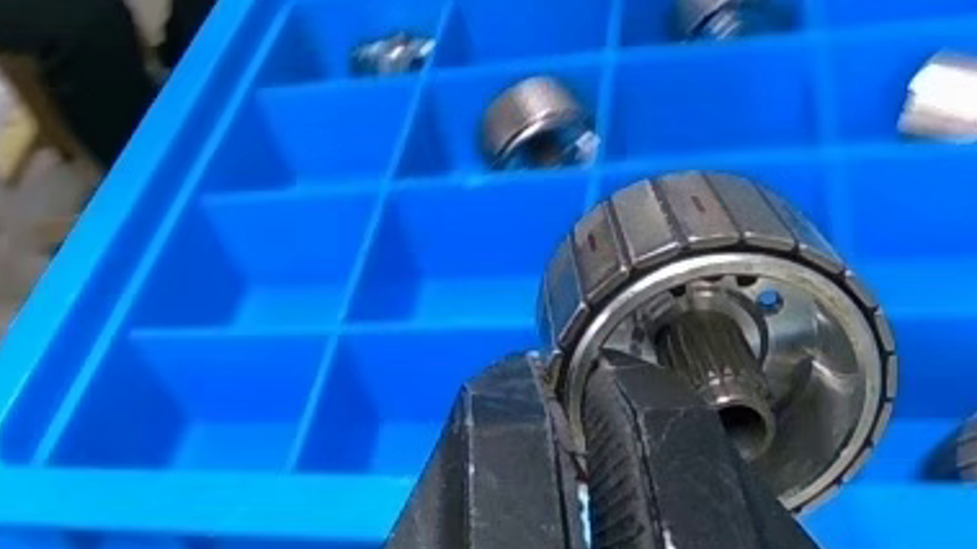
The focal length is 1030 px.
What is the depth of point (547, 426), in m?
0.081
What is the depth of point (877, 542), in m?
0.143
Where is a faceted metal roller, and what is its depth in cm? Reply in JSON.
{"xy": [699, 274], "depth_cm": 9.8}
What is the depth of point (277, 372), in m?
0.234
